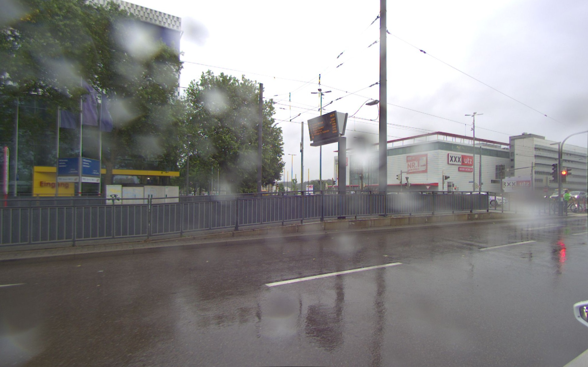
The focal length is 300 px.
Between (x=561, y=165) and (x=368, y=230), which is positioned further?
(x=561, y=165)

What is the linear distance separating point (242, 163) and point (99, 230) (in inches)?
1331

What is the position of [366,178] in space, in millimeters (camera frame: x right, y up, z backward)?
(6493, 623, -27761)

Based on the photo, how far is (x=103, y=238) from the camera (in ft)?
22.1

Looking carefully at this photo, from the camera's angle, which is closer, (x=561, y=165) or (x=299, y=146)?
(x=299, y=146)

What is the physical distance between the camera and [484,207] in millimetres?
14856

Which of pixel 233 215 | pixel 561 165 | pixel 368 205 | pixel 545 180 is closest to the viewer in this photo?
pixel 233 215

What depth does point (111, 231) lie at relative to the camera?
261 inches

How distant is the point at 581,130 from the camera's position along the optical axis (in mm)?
21177

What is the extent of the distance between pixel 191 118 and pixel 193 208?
114 ft

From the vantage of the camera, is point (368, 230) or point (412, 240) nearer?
point (368, 230)

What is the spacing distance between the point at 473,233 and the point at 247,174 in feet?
92.4

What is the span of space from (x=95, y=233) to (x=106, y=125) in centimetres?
2765

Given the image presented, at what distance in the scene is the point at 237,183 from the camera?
125 feet

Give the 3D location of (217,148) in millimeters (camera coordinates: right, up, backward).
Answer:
(-9921, 4540, -38023)

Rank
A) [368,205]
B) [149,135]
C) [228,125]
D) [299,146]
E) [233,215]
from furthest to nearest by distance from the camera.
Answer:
[228,125] > [149,135] > [368,205] > [299,146] > [233,215]

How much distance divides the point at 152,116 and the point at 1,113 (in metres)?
12.1

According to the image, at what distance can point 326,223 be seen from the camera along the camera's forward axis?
963 centimetres

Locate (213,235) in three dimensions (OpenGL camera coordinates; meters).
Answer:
(-2.10, -1.22, -7.68)

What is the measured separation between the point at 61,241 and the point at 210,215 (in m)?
3.10

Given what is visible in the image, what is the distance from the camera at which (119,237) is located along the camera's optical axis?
22.5 ft

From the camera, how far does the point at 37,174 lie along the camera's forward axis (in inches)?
1735

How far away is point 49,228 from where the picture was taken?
6105 millimetres
